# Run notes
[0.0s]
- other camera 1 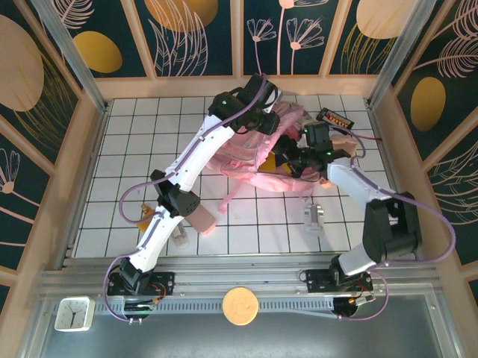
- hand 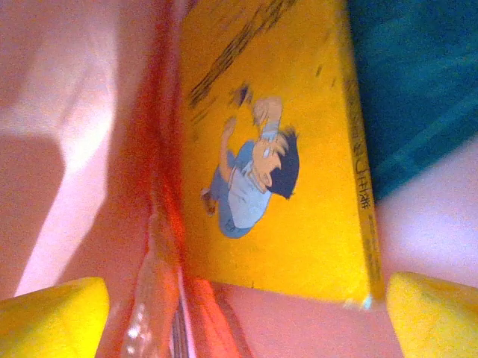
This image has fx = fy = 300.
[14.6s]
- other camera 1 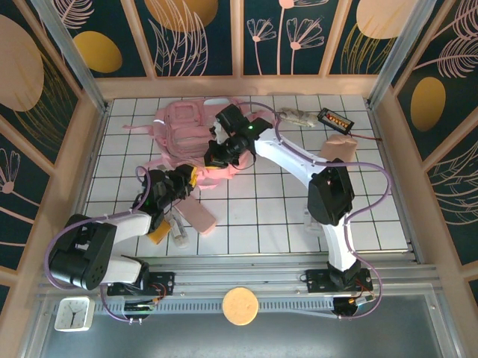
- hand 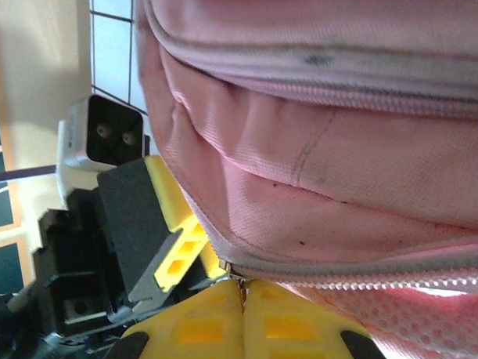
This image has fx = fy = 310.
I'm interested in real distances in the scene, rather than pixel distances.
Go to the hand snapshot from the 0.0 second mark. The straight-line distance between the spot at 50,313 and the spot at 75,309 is one centimetre.
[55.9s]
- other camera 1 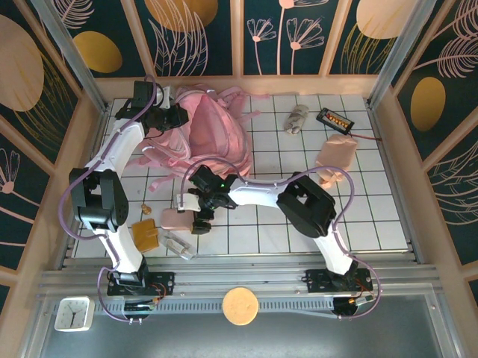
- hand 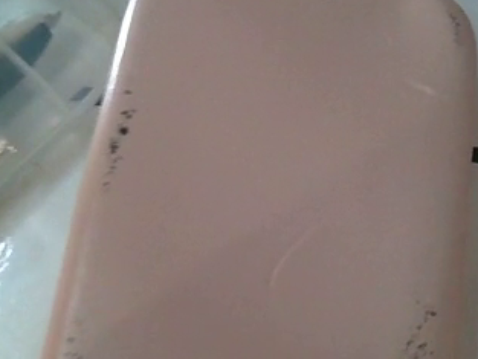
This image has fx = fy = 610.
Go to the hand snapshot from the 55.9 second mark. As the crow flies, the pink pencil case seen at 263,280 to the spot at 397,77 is five centimetres.
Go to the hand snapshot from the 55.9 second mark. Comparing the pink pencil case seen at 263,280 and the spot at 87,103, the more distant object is the spot at 87,103.
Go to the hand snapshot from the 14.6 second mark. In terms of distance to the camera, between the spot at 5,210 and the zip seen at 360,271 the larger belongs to the spot at 5,210.
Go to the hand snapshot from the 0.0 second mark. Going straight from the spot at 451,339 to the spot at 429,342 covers one centimetre.
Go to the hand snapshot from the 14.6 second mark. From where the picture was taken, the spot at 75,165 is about seventeen centimetres away.
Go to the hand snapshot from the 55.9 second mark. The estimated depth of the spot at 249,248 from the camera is eleven centimetres.
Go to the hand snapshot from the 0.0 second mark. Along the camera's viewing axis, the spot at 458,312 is seven centimetres out.
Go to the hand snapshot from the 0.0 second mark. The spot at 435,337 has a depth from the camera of seven centimetres.
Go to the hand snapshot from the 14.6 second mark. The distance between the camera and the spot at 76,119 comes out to eighteen centimetres.
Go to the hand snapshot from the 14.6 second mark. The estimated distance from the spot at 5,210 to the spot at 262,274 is sixty centimetres.
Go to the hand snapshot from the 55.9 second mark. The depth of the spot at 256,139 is twelve centimetres.
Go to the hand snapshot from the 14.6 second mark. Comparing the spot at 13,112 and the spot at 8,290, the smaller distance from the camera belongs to the spot at 13,112.
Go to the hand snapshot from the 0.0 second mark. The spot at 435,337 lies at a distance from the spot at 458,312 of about one centimetre.
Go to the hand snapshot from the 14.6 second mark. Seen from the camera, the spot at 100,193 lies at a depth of fourteen centimetres.
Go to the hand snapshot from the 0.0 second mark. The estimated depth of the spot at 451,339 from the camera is seven centimetres.
